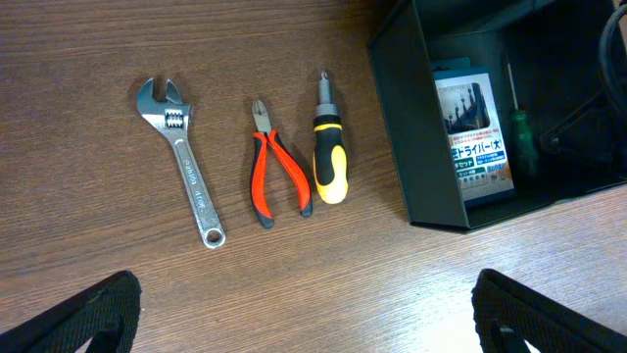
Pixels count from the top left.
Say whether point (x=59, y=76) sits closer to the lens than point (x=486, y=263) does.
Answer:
Yep.
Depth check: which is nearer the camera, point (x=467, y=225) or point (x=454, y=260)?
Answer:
Point (x=467, y=225).
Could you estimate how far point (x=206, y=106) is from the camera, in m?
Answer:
Roughly 0.278 meters.
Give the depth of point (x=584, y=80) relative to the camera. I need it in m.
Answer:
Roughly 0.313 meters.
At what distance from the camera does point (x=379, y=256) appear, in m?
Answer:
Roughly 0.301 meters.
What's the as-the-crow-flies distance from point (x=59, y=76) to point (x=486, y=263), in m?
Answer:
Roughly 0.426 meters.
